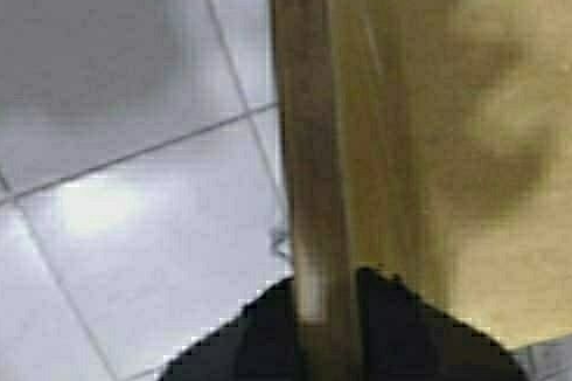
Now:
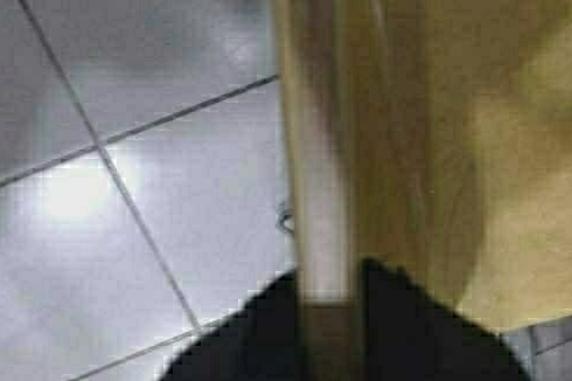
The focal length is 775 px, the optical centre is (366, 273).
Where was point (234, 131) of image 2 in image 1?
[231, 156]
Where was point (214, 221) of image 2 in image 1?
[208, 244]
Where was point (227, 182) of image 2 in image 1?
[222, 206]
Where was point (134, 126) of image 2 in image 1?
[134, 149]
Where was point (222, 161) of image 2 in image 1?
[218, 186]
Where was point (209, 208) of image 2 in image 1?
[204, 231]
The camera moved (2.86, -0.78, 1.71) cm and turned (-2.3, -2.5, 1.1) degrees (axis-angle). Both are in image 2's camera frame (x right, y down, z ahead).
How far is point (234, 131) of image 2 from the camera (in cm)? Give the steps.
Match in image 1: (231, 156)
Lens distortion: small
Without the rotation = (231, 156) rotated by (2.3, 2.5, -1.1) degrees = (262, 127)
Shift in x = 262 - 234 = 28 px
Pixels from centre = 262 - 366 = -104 px
Depth = (focal length * move right - pixels from centre * move ahead) / shift = (775 * 2.86 - (-104) * 1.71) / 28 = (2216.5 - (-177.84)) / 28 = 2394.34 / 28 = 85.5 cm
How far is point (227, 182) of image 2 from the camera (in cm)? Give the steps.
Match in image 1: (222, 206)
Lens distortion: small
Without the rotation = (222, 206) rotated by (2.3, 2.5, -1.1) degrees = (255, 178)
Shift in x = 255 - 227 = 28 px
Pixels from centre = 255 - 366 = -111 px
Depth = (focal length * move right - pixels from centre * move ahead) / shift = (775 * 2.86 - (-111) * 1.71) / 28 = (2216.5 - (-189.81)) / 28 = 2406.31 / 28 = 85.9 cm
